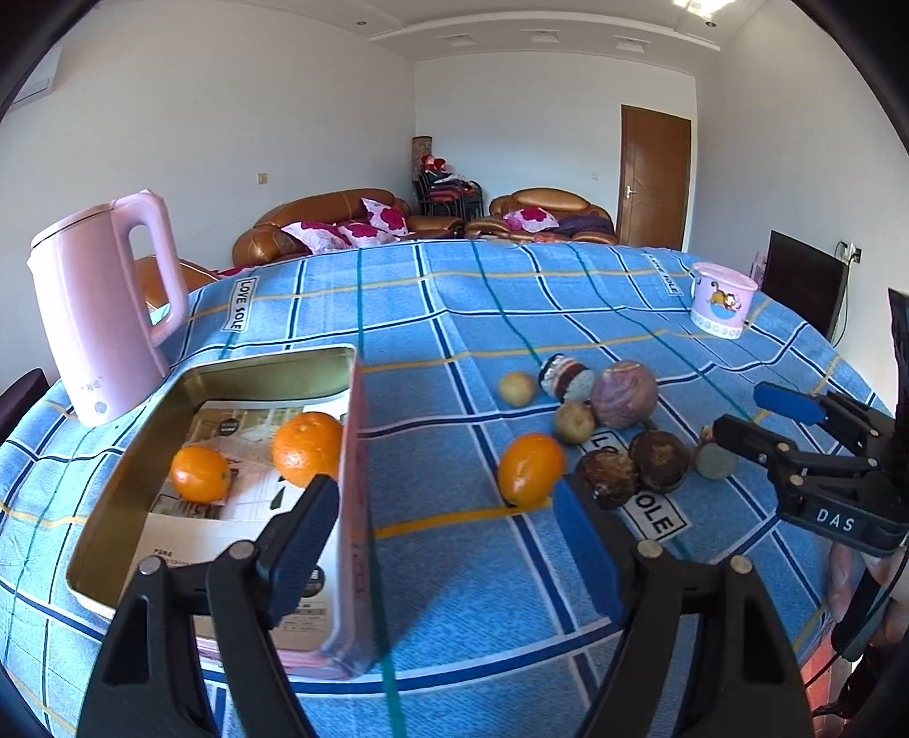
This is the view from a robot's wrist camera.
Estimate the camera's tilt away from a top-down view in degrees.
58
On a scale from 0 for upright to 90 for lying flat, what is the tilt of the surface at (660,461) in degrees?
61
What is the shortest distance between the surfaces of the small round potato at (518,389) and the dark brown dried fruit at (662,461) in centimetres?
7.9
